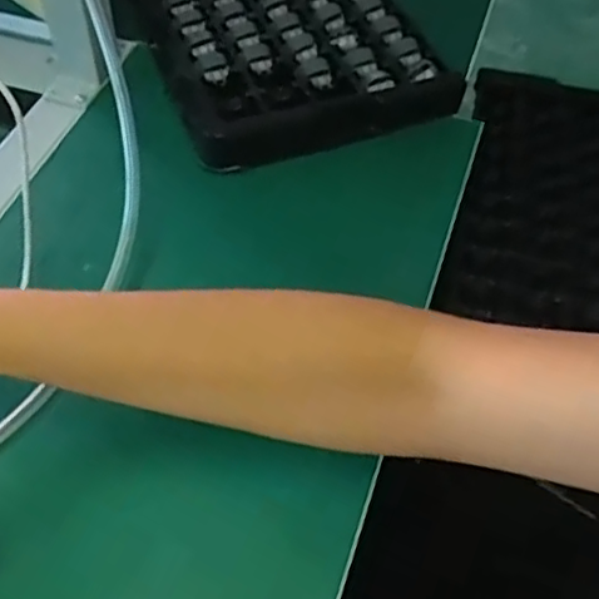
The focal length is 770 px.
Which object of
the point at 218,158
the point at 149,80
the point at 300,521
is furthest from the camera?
the point at 149,80

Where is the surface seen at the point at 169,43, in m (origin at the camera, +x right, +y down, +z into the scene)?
(-0.107, -0.211, 0.615)

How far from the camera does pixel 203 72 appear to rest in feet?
1.922

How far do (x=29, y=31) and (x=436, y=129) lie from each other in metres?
0.374

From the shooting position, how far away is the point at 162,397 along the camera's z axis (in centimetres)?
37.8

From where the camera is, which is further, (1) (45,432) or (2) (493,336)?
(1) (45,432)

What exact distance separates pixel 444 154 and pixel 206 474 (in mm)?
300

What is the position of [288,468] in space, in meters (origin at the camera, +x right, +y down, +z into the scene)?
(-0.006, 0.089, 0.413)

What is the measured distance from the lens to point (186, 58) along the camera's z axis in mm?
595

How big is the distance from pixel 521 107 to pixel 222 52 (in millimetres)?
283

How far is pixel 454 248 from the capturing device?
1.941ft

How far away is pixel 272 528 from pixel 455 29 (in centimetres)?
62.2

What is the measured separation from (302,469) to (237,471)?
0.116ft

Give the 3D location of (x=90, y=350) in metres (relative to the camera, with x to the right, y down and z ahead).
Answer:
(-0.101, 0.025, 0.365)

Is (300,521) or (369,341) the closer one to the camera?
(369,341)

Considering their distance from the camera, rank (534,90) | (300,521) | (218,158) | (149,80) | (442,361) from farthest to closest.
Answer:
(534,90) > (149,80) > (218,158) > (300,521) > (442,361)

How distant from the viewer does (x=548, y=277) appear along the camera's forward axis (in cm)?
58.2

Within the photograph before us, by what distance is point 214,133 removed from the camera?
20.85 inches

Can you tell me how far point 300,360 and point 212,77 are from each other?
11.99 inches

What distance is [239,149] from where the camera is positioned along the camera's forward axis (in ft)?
1.746

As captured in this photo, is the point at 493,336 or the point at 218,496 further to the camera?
the point at 218,496

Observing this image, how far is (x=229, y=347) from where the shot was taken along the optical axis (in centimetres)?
36.9

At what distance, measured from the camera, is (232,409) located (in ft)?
1.251
